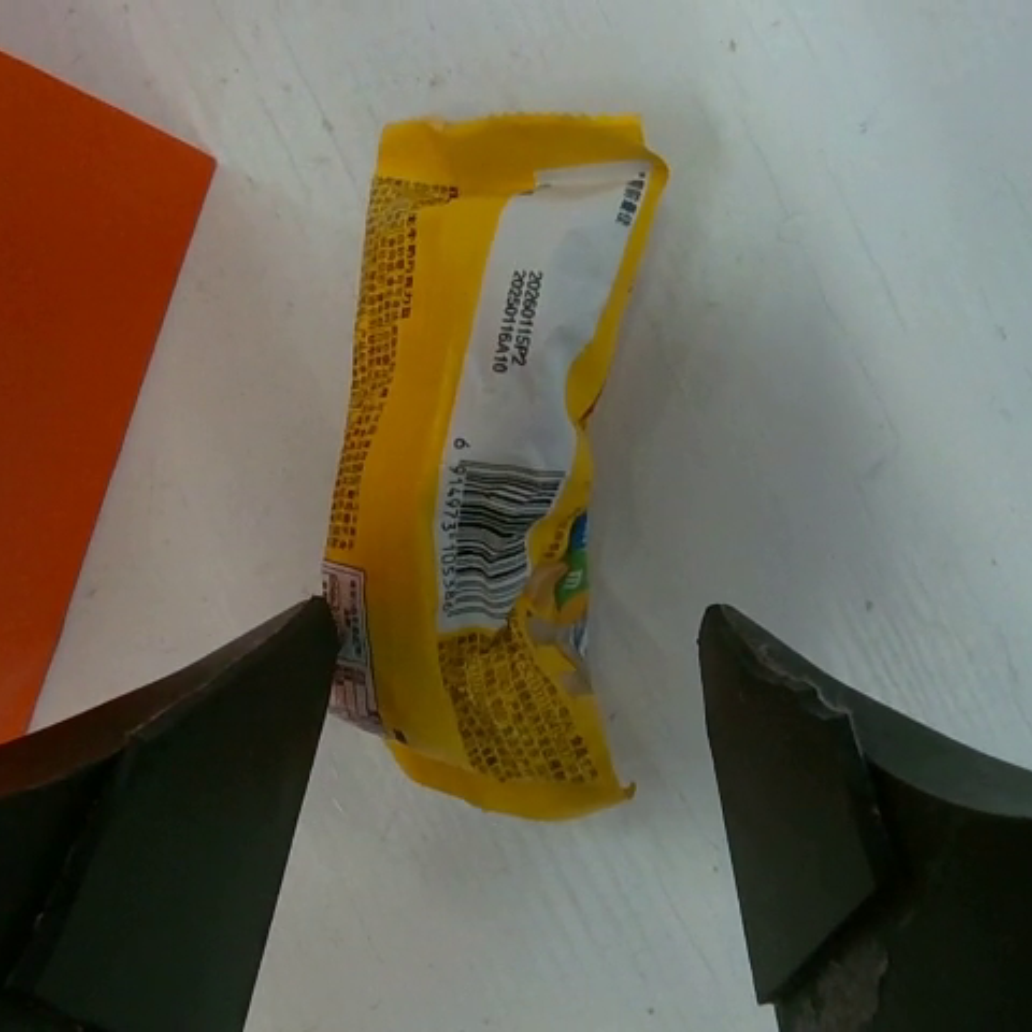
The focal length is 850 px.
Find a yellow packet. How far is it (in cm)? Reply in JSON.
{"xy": [504, 237], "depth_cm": 13.0}
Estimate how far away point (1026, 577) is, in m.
0.155
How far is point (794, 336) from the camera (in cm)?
15.5
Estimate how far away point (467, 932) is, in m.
0.184
